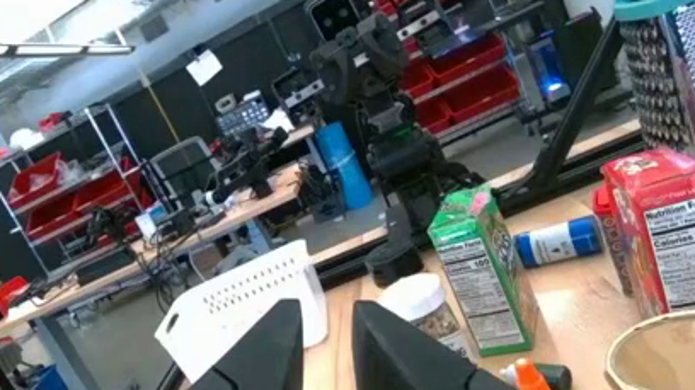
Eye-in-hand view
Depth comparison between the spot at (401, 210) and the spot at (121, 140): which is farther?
spot at (121, 140)
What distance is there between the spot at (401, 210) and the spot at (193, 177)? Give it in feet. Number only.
10.0
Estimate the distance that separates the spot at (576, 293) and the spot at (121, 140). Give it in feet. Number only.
14.5
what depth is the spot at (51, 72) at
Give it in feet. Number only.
14.5
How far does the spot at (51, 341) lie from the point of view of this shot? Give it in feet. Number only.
8.3
